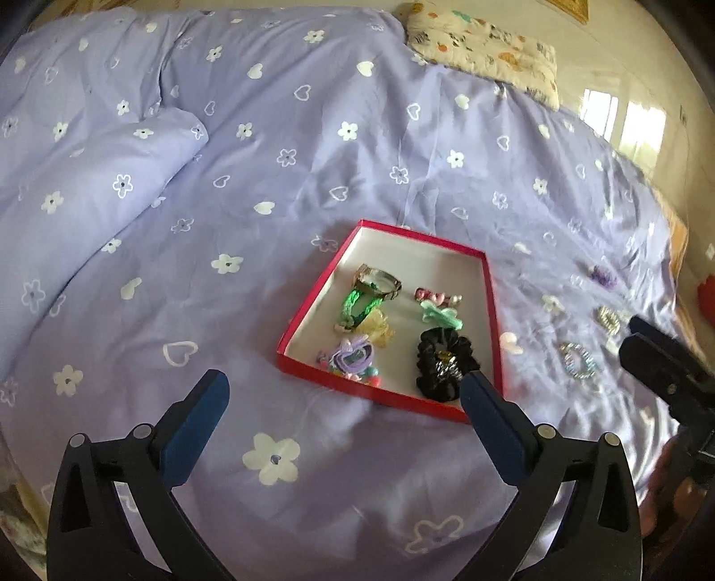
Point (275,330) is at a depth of 0.276 metres.
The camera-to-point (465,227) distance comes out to 0.471 metres.
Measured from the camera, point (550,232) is 0.509 metres away.
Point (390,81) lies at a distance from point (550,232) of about 0.495 metres.
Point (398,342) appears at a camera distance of 0.286 metres.
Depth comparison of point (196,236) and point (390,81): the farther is point (390,81).
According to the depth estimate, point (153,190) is 0.416 metres from the camera.
